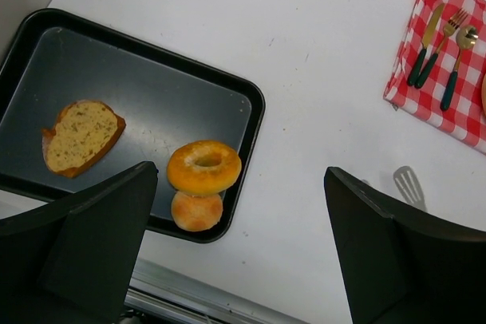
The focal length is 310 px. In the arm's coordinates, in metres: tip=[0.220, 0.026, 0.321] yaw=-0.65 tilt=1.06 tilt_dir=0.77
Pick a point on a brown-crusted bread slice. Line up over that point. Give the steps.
Brown-crusted bread slice: at (87, 128)
Where the gripper would land: (194, 179)
Gap right in the image ≈ -0.135 m
Gap up in the image ≈ 0.063 m
Image right, in the arm's axes = (cos(yaw), sin(yaw)) = (cos(-0.65), sin(-0.65)) = (0.796, -0.605)
Image up, in the arm's axes = (-sin(yaw), cos(yaw)) = (0.605, 0.796)
Move = gap right × image right + gap up × image up = -0.135 × (0.796, -0.605) + 0.063 × (0.605, 0.796) = (-0.069, 0.132) m
Goal = tip + move = (0.220, 0.026) + (-0.069, 0.132) = (0.151, 0.158) m
Distance to move = √((-0.069)² + 0.132²) = 0.149 m
Already lined up (within 0.02 m)? 0.149 ≥ 0.02, so no
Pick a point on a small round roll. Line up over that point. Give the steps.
Small round roll: at (204, 167)
Where the gripper would land: (194, 179)
Gap right in the image ≈ 0.013 m
Gap up in the image ≈ 0.015 m
Image right, in the arm's axes = (cos(yaw), sin(yaw)) = (cos(-0.65), sin(-0.65)) = (0.796, -0.605)
Image up, in the arm's axes = (-sin(yaw), cos(yaw)) = (0.605, 0.796)
Move = gap right × image right + gap up × image up = 0.013 × (0.796, -0.605) + 0.015 × (0.605, 0.796) = (0.019, 0.004) m
Goal = tip + move = (0.220, 0.026) + (0.019, 0.004) = (0.239, 0.030) m
Distance to move = √(0.019² + 0.004²) = 0.019 m
Already lined up (within 0.02 m)? 0.019 < 0.02, so yes
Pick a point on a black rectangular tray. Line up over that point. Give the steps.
Black rectangular tray: at (175, 100)
Where the gripper would land: (194, 179)
Gap right in the image ≈ -0.025 m
Gap up in the image ≈ 0.113 m
Image right, in the arm's axes = (cos(yaw), sin(yaw)) = (cos(-0.65), sin(-0.65)) = (0.796, -0.605)
Image up, in the arm's axes = (-sin(yaw), cos(yaw)) = (0.605, 0.796)
Move = gap right × image right + gap up × image up = -0.025 × (0.796, -0.605) + 0.113 × (0.605, 0.796) = (0.048, 0.105) m
Goal = tip + move = (0.220, 0.026) + (0.048, 0.105) = (0.268, 0.131) m
Distance to move = √(0.048² + 0.105²) = 0.115 m
Already lined up (within 0.02 m)? 0.115 ≥ 0.02, so no
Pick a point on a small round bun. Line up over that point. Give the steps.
Small round bun: at (195, 214)
Where the gripper would land: (194, 179)
Gap right in the image ≈ 0.006 m
Gap up in the image ≈ -0.044 m
Image right, in the arm's axes = (cos(yaw), sin(yaw)) = (cos(-0.65), sin(-0.65)) = (0.796, -0.605)
Image up, in the arm's axes = (-sin(yaw), cos(yaw)) = (0.605, 0.796)
Move = gap right × image right + gap up × image up = 0.006 × (0.796, -0.605) + (-0.044) × (0.605, 0.796) = (-0.022, -0.039) m
Goal = tip + move = (0.220, 0.026) + (-0.022, -0.039) = (0.198, -0.013) m
Distance to move = √((-0.022)² + (-0.039)²) = 0.045 m
Already lined up (within 0.02 m)? 0.045 ≥ 0.02, so no
